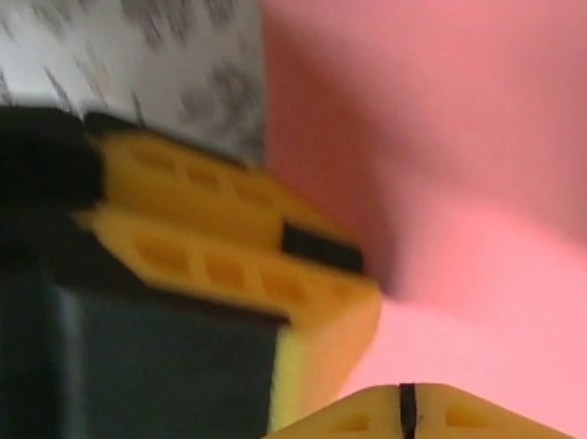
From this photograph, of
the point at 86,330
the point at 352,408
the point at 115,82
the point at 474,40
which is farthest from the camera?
the point at 115,82

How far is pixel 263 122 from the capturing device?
17.4 cm

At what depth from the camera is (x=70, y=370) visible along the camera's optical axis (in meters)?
0.112

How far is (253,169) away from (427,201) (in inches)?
1.81

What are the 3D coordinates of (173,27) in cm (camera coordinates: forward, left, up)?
(18.8, 3.2, 5.3)

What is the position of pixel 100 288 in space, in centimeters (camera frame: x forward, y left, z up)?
(10.8, 2.8, -1.0)

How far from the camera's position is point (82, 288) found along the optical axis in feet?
0.352

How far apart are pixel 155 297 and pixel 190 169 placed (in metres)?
0.050

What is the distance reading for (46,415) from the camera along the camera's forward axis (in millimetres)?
122

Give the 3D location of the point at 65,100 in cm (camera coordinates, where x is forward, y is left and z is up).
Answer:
(22.7, 7.2, 3.9)

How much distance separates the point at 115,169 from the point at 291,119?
4.6 centimetres

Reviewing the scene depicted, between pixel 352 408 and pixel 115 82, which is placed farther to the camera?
pixel 115 82

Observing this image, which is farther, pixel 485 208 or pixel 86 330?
pixel 485 208

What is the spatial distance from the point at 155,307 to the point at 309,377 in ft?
0.107

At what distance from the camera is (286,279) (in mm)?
135

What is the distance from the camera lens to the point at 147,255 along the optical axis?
12.5 centimetres

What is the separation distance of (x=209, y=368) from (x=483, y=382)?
64 mm

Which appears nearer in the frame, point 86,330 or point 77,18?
point 86,330

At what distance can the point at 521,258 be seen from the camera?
0.443 ft

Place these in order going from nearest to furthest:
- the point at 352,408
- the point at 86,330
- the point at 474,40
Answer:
the point at 352,408 → the point at 86,330 → the point at 474,40

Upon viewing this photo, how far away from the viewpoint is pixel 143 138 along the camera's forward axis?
0.517 ft

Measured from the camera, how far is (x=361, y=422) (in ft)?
0.271
